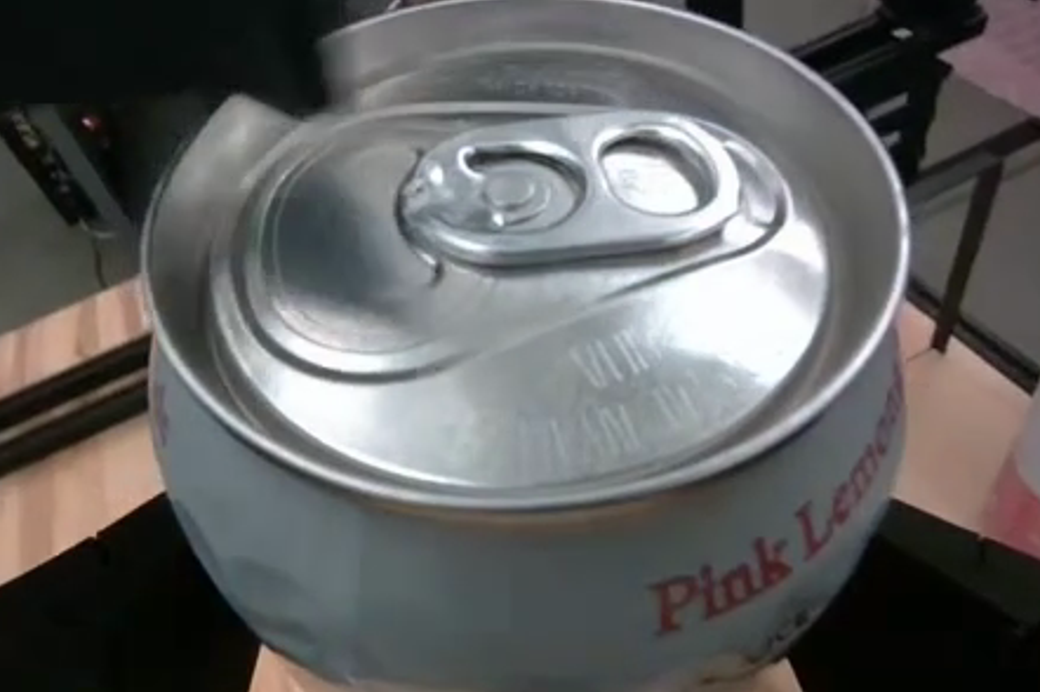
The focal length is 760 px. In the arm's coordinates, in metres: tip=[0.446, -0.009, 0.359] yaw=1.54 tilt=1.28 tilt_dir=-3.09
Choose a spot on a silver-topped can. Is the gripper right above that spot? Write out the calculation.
Silver-topped can: at (525, 278)
Spot straight below the gripper: (512, 480)
Offset right in the picture: about 0.011 m
Offset up in the picture: about -0.026 m, after correcting for the viewing angle (in raw pixels, the point is above the landing spot)
Picture right, in the arm's axes = (cos(yaw), sin(yaw)) = (cos(1.54), sin(1.54)) = (0.031, 1.000)
Picture up, in the arm's axes = (-sin(yaw), cos(yaw)) = (-1.000, 0.031)
Move = offset right * picture right + offset up * picture up = 0.011 * (0.031, 1.000) + (-0.026) * (-1.000, 0.031) = (0.026, 0.010) m
Target = tip + move = (0.446, -0.009) + (0.026, 0.010) = (0.472, 0.001) m
Length of the move = sqrt(0.026^2 + 0.010^2) = 0.028 m
Lined up (within 0.02 m)? 0.028 >= 0.02, so no
